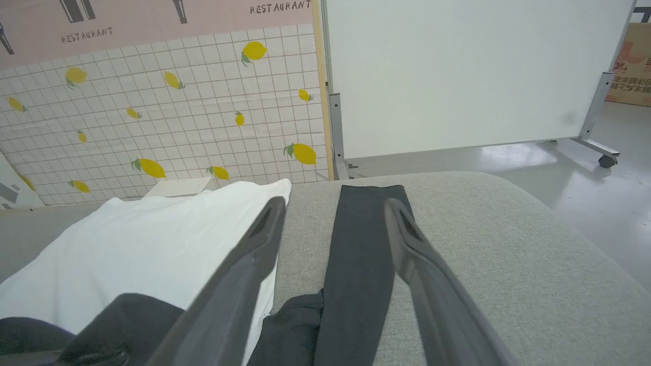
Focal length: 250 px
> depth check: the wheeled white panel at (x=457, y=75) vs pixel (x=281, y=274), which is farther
the wheeled white panel at (x=457, y=75)
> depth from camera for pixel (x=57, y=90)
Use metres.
~0.787 metres
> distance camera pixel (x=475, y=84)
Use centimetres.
~97.8 centimetres
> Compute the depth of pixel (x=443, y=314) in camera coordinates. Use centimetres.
~6.1 centimetres
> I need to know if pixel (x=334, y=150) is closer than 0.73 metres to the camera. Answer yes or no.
no
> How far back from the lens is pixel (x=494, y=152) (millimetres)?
~1238 millimetres
